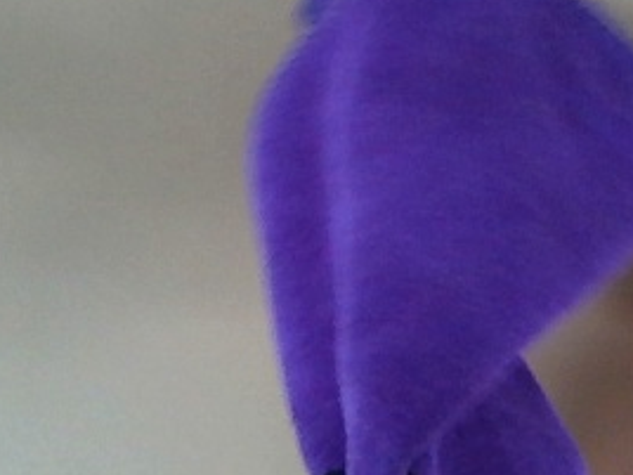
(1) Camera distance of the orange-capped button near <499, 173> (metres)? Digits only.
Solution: No orange-capped button in view.
(2) How far off is the spot at <473, 414> from whoever took this picture (metres)? Digits only.
Solution: 0.170
(3) Which one is farther, camera-wise: the spot at <185, 464> or the cloth near <452, 239>?
Solution: spot at <185, 464>
